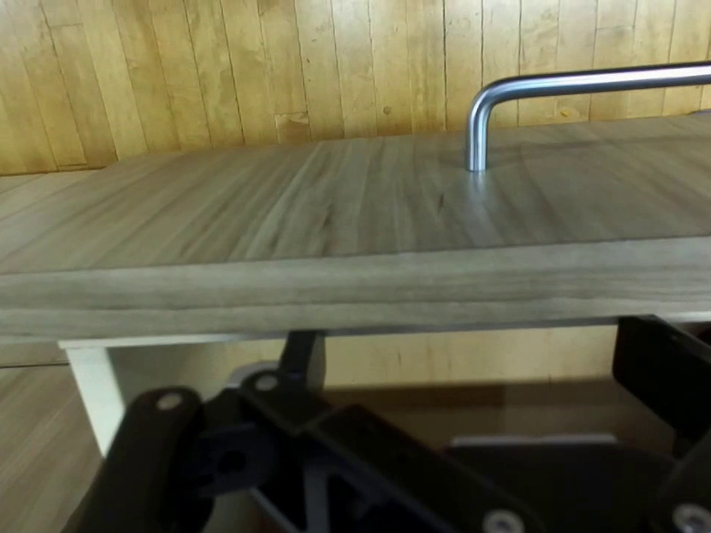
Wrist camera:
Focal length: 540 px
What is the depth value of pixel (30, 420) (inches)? The camera is 11.3 inches from pixel (30, 420).
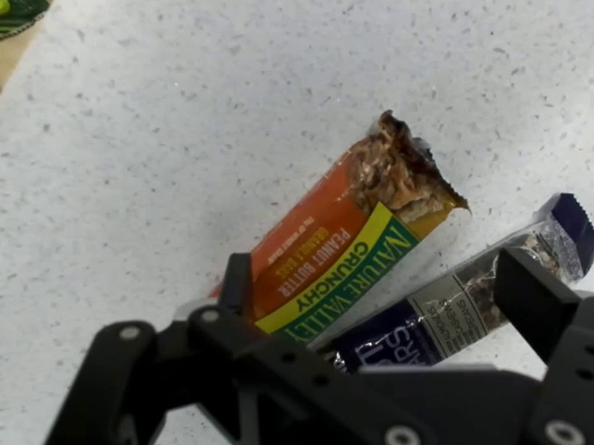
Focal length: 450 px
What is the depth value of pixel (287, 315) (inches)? The camera is 6.9 inches from pixel (287, 315).
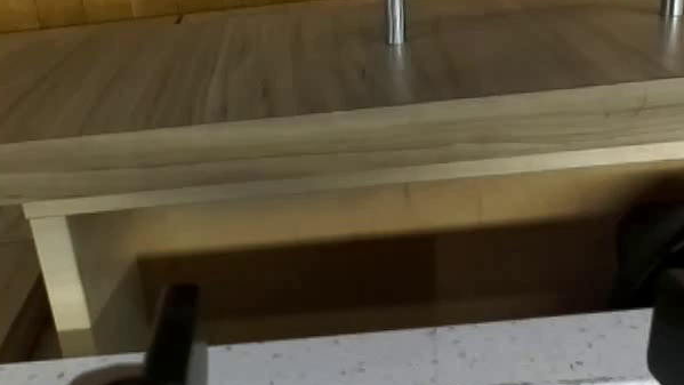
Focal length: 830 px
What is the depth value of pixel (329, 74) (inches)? The camera is 11.3 inches from pixel (329, 74).
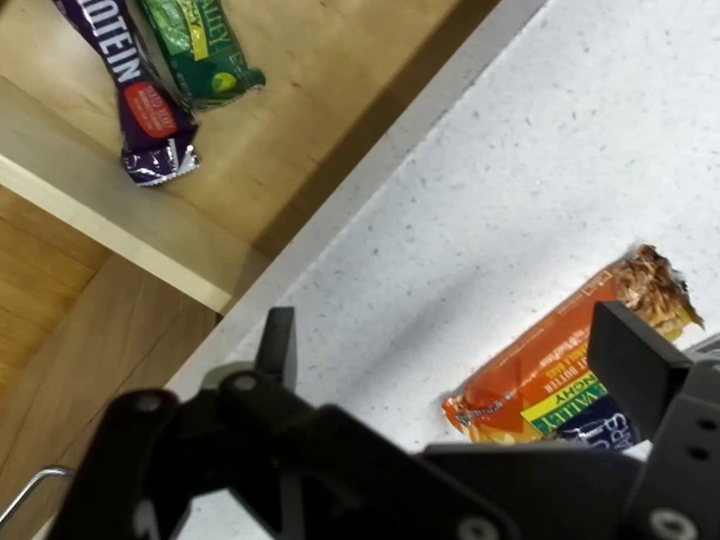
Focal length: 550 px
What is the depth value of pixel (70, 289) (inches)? The camera is 42.8 inches from pixel (70, 289).
